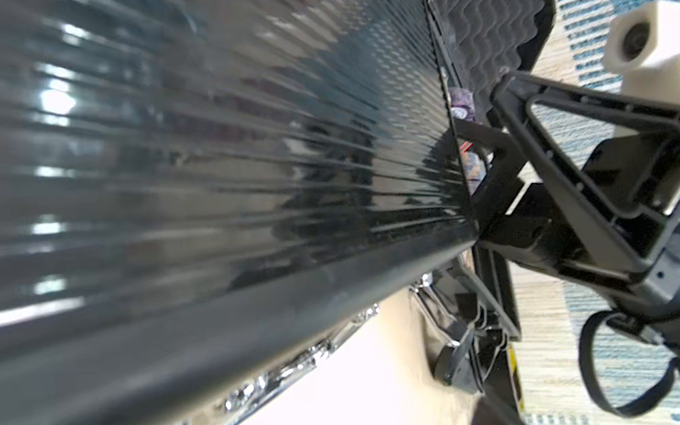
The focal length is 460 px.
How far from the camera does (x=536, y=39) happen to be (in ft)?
2.169

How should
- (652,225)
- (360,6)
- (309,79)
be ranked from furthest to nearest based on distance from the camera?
(652,225) > (360,6) > (309,79)

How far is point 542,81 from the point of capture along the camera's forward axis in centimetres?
21.5

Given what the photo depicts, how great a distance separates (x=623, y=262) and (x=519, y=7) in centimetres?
47.7

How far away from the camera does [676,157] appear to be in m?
0.213

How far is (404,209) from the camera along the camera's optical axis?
159mm

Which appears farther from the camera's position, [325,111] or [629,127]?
[629,127]

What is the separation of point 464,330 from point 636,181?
20.0cm

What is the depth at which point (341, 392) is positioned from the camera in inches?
9.49

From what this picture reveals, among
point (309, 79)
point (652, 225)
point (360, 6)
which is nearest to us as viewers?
point (309, 79)

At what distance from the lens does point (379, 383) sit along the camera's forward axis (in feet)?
0.948

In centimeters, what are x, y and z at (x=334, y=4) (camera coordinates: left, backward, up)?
(0.2, -14.2, 6.2)

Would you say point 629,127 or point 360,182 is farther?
point 629,127

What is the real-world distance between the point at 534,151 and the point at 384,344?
0.151m

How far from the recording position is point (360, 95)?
0.146 metres

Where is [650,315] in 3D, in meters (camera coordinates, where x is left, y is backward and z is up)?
(-0.142, -0.255, -0.043)

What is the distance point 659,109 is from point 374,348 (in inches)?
7.05

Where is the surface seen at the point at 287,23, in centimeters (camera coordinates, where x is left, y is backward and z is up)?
(1.4, -11.1, 4.5)

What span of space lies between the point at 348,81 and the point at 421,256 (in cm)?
5.9

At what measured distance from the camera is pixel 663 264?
0.210m

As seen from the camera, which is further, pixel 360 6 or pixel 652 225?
pixel 652 225

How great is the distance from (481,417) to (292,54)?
0.282 ft

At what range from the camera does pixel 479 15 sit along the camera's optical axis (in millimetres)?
516
